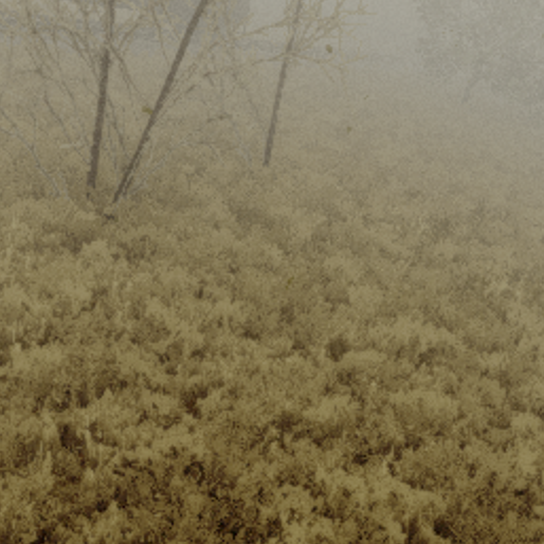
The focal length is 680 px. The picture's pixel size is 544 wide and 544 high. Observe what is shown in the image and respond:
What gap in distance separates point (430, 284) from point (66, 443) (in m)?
5.41

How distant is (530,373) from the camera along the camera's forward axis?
27.3ft

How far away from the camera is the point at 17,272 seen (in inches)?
362

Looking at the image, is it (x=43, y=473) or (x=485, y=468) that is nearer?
(x=43, y=473)

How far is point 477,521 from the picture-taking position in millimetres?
5952

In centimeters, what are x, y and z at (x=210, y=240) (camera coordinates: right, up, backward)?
(-79, 48, -1028)

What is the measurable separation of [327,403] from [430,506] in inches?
55.8

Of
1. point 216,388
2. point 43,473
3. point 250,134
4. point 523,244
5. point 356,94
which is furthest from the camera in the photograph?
point 356,94

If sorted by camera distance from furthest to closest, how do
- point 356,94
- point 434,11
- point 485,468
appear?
point 434,11
point 356,94
point 485,468

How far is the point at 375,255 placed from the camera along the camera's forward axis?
11253 mm

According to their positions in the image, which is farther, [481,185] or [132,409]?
[481,185]

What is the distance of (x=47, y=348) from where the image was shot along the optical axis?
24.2 feet

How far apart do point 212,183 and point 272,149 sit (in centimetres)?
294

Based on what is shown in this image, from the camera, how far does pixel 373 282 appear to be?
1032 centimetres

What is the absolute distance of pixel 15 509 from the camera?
5326mm

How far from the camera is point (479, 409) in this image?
23.9ft

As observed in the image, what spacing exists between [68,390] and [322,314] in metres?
3.44

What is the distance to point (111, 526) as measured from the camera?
5.44m

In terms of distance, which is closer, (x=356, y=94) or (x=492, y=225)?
(x=492, y=225)

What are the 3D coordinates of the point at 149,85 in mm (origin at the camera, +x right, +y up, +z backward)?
(-3182, 5199, -19803)

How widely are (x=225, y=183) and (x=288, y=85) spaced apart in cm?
1420

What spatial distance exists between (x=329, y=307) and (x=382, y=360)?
176cm
